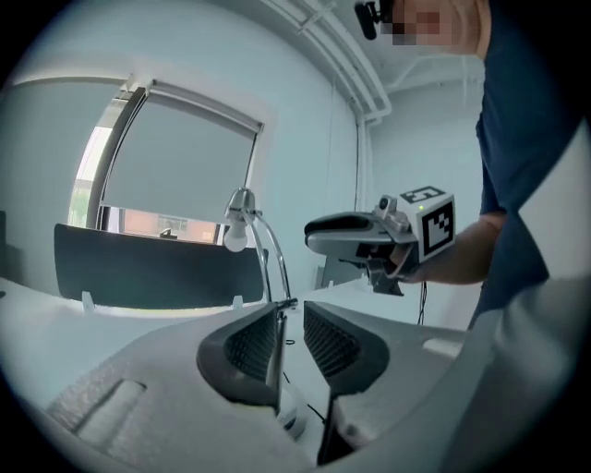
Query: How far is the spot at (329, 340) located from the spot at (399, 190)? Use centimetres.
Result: 165.3
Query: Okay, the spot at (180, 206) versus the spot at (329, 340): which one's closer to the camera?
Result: spot at (329, 340)
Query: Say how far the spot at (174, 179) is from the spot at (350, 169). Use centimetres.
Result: 138.3
